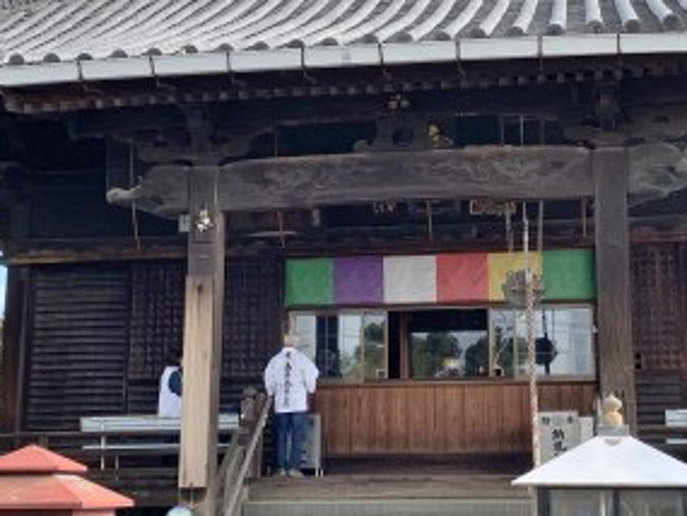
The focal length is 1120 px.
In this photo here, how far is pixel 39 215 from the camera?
15.7m

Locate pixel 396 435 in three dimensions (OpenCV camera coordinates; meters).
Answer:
(0.71, 2.34, 14.95)

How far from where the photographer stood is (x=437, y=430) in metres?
14.8

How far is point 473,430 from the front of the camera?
1472 centimetres

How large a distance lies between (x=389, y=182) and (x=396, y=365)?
13.2 ft

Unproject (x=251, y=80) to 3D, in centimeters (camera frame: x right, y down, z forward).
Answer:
(-93, -181, 1146)

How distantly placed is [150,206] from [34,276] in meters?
4.25

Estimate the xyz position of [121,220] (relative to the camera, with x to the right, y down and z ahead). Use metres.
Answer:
(-3.01, -0.52, 15.43)

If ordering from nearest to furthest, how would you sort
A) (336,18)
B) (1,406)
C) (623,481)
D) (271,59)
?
(623,481)
(271,59)
(336,18)
(1,406)

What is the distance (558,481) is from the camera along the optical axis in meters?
6.15

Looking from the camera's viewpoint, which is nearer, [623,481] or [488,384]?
[623,481]

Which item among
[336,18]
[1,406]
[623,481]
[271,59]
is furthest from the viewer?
[1,406]

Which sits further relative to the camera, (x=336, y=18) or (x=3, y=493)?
(x=336, y=18)

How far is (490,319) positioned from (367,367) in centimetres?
180

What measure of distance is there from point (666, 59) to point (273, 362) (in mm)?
5941

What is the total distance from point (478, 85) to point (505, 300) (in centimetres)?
388

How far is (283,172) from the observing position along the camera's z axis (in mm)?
12257

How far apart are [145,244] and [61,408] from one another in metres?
2.67

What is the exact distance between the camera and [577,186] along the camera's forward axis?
11.6 meters

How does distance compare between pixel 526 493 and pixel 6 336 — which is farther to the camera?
pixel 6 336

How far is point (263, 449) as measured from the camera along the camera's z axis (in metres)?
14.9

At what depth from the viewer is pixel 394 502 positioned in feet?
40.2

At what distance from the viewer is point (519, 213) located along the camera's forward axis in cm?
1468
